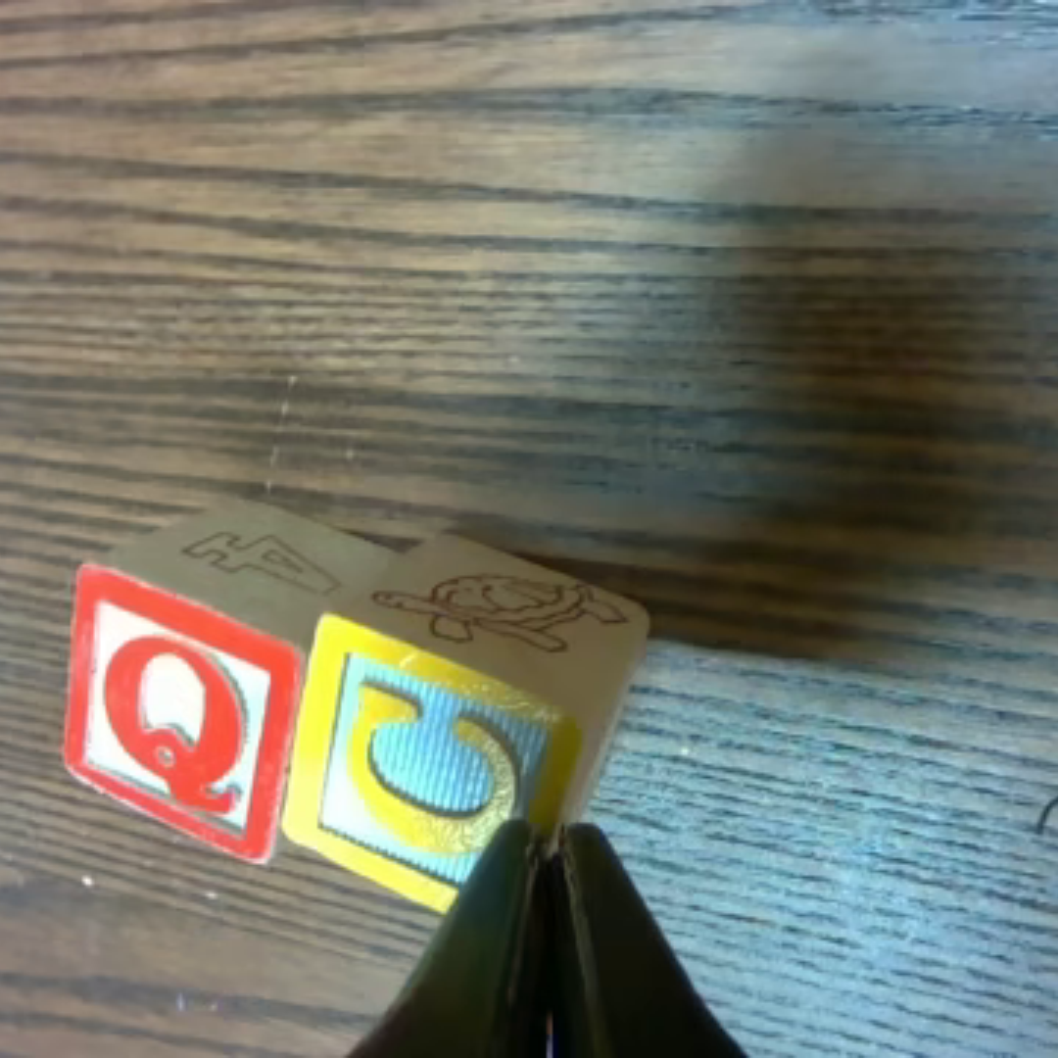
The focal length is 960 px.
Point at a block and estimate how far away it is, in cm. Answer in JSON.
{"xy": [204, 598], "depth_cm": 10.5}
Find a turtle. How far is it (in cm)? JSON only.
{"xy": [504, 603], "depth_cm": 11.0}
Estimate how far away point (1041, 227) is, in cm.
9.4
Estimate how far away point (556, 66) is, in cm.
10.5
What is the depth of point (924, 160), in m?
0.096
